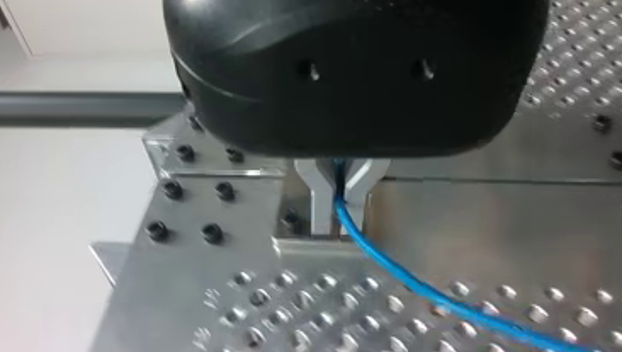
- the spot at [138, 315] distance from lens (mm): 234
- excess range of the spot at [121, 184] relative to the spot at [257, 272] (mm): 1025
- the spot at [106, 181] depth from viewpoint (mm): 1283
